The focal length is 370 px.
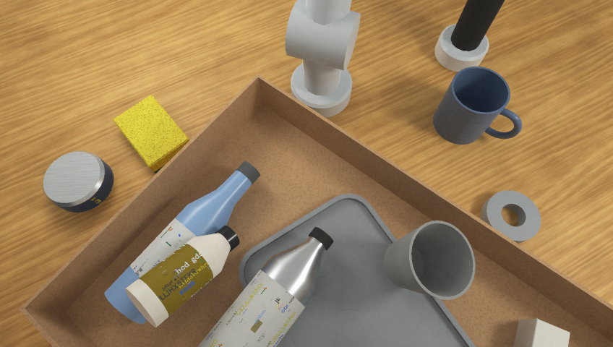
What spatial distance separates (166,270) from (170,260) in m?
0.013

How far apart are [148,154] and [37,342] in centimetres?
27.0

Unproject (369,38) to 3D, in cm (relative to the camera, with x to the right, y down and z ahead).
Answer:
(10.9, -23.4, 65.1)

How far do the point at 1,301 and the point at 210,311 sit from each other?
0.904 feet

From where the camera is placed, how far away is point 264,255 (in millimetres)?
499

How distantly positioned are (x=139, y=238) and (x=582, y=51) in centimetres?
76.4

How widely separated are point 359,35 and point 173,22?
333 millimetres

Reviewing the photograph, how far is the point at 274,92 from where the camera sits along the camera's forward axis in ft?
1.755

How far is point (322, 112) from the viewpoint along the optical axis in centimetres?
57.0

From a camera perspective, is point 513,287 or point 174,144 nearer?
point 513,287

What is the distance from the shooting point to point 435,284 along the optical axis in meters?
0.441

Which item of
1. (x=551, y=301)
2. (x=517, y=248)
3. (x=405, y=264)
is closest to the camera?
(x=405, y=264)

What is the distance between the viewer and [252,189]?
54.0 cm

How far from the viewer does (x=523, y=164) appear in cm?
55.3

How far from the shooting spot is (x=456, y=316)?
46.9cm

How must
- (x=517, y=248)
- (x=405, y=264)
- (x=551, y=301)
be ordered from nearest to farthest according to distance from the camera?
(x=405, y=264)
(x=517, y=248)
(x=551, y=301)

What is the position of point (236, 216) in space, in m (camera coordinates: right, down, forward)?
(-0.099, 0.060, 0.524)

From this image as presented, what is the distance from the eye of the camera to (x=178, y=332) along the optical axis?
18.34 inches

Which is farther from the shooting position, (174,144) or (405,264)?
(174,144)

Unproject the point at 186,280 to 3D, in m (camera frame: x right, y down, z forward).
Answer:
(-0.127, 0.114, 0.397)

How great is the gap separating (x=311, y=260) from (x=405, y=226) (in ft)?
0.496

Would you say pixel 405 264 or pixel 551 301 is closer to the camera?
pixel 405 264

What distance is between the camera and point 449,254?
1.454 feet
